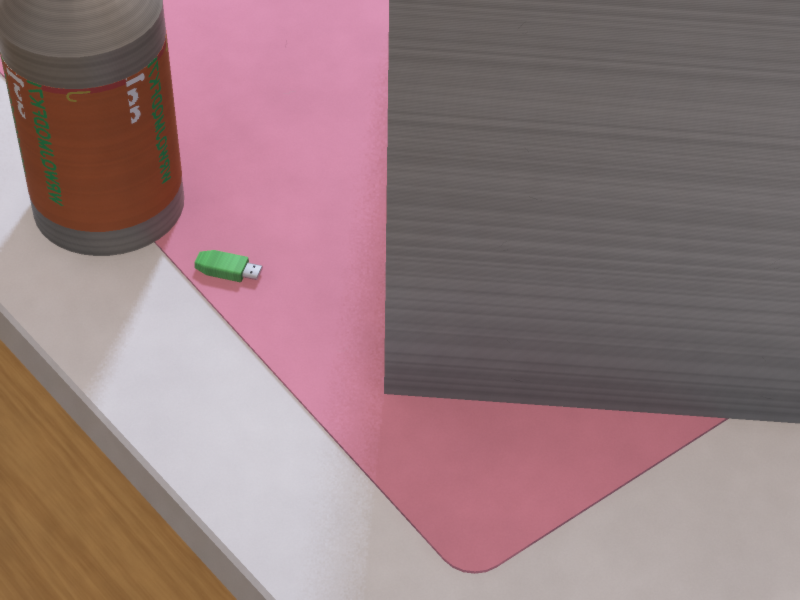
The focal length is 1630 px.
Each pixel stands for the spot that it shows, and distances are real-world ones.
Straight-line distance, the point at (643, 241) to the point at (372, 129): 8.8 inches.
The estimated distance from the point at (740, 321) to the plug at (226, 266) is 8.9 inches.
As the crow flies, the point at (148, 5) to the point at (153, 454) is 7.1 inches.
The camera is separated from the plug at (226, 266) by 28.0 inches.
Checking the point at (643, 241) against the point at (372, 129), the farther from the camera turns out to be the point at (372, 129).
